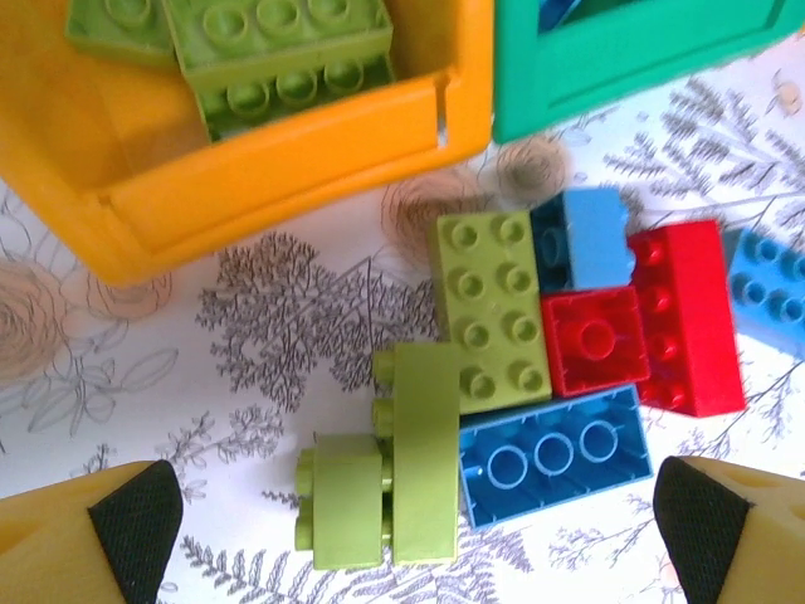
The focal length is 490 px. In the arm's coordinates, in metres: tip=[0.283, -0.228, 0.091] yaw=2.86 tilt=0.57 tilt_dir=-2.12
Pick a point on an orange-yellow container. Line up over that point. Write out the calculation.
Orange-yellow container: pixel (107, 154)
Where the gripper would land: (388, 440)
Offset right in the image: about -0.081 m
Offset up in the image: about 0.084 m
Image right, in the arm's axes = (cos(yaw), sin(yaw)) = (cos(2.86), sin(2.86)) = (-0.961, 0.278)
Image up, in the arm's axes = (-sin(yaw), cos(yaw)) = (-0.278, -0.961)
Move = offset right * image right + offset up * image up = -0.081 * (-0.961, 0.278) + 0.084 * (-0.278, -0.961) = (0.054, -0.103) m
New position = tip + move = (0.283, -0.228) + (0.054, -0.103) = (0.337, -0.331) m
Distance to move = sqrt(0.054^2 + (-0.103)^2) = 0.116 m
Lined up before moving (within 0.02 m)? 0.116 >= 0.02, so no
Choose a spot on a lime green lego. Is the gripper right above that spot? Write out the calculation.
Lime green lego: pixel (482, 252)
Where the gripper would land: (388, 440)
Offset right in the image: about 0.033 m
Offset up in the image: about 0.056 m
Image right, in the arm's axes = (cos(yaw), sin(yaw)) = (cos(2.86), sin(2.86)) = (-0.961, 0.278)
Image up, in the arm's axes = (-sin(yaw), cos(yaw)) = (-0.278, -0.961)
Move = offset right * image right + offset up * image up = 0.033 * (-0.961, 0.278) + 0.056 * (-0.278, -0.961) = (-0.047, -0.045) m
New position = tip + move = (0.283, -0.228) + (-0.047, -0.045) = (0.236, -0.273) m
Distance to move = sqrt((-0.047)^2 + (-0.045)^2) = 0.065 m
Lined up (within 0.02 m)? 0.065 >= 0.02, so no
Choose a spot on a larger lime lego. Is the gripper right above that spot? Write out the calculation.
Larger lime lego: pixel (230, 43)
Where the gripper would land: (388, 440)
Offset right in the image: about -0.045 m
Offset up in the image: about 0.116 m
Image right, in the arm's axes = (cos(yaw), sin(yaw)) = (cos(2.86), sin(2.86)) = (-0.961, 0.278)
Image up, in the arm's axes = (-sin(yaw), cos(yaw)) = (-0.278, -0.961)
Move = offset right * image right + offset up * image up = -0.045 * (-0.961, 0.278) + 0.116 * (-0.278, -0.961) = (0.011, -0.124) m
New position = tip + move = (0.283, -0.228) + (0.011, -0.124) = (0.294, -0.352) m
Distance to move = sqrt(0.011^2 + (-0.124)^2) = 0.124 m
Lined up (within 0.02 m)? 0.124 >= 0.02, so no
